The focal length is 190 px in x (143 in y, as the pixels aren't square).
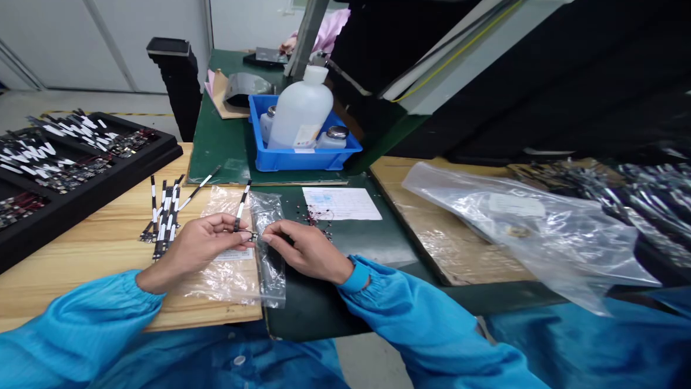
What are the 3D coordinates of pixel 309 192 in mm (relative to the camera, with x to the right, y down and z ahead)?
(-72, -6, 418)

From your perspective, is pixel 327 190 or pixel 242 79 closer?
pixel 327 190

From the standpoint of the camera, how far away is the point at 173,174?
29.0 centimetres

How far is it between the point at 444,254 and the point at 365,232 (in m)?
0.134

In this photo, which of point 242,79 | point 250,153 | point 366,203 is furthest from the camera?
point 242,79

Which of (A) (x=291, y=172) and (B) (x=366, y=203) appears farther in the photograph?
(B) (x=366, y=203)

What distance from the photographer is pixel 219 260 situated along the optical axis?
0.247m

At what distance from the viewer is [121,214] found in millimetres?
199

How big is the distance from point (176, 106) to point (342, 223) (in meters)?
1.038

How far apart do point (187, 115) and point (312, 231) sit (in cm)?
100.7

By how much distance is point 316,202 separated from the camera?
40.7 centimetres

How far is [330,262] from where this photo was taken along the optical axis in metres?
0.258

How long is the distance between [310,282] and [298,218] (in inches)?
5.45

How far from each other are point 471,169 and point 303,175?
0.474m

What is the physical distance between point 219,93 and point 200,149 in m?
0.315

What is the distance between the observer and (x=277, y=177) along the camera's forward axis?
38.8 cm

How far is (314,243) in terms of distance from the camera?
249mm

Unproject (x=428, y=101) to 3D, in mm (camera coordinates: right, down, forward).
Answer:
(107, -176, 342)

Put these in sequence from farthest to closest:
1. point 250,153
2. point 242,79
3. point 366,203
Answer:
point 242,79
point 366,203
point 250,153

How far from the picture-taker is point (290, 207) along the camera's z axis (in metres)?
0.367

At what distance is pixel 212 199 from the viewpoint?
0.294 m

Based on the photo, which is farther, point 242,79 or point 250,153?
point 242,79

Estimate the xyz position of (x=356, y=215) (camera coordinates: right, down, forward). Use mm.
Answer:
(19, 57, 429)
